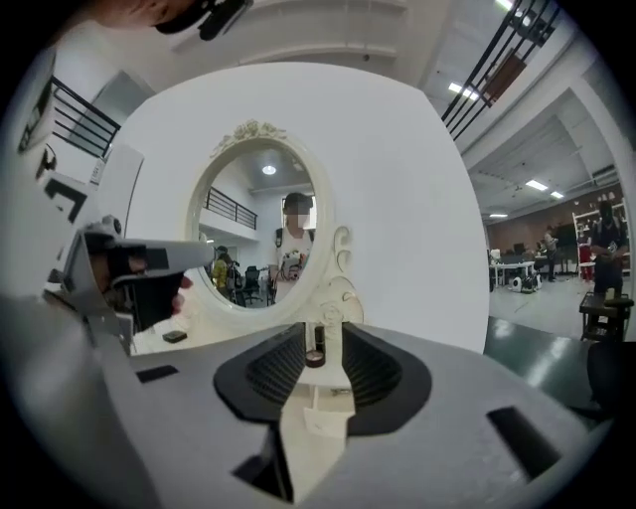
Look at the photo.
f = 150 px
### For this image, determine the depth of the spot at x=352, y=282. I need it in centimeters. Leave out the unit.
37.6

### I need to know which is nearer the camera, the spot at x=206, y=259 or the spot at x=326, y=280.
spot at x=206, y=259

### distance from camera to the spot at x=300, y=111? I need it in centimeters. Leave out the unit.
44.3

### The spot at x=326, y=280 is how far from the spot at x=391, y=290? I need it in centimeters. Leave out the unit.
18.2

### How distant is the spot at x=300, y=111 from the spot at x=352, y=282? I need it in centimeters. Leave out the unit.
63.5

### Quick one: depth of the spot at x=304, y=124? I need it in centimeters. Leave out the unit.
43.1

